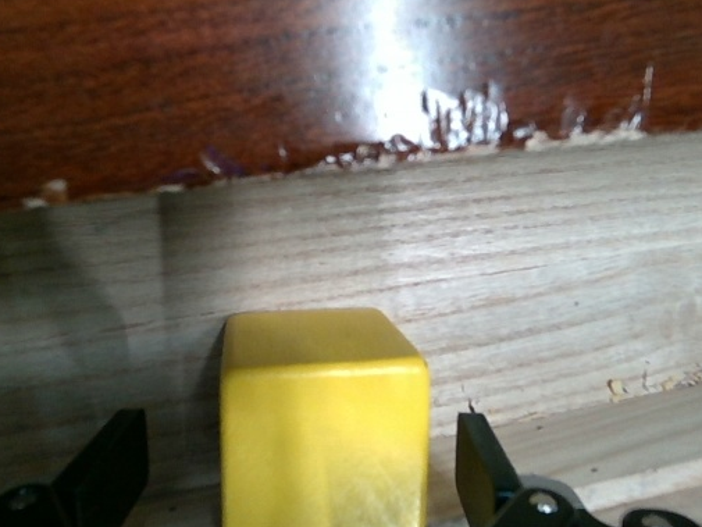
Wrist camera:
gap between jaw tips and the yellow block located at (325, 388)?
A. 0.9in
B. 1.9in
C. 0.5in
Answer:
B
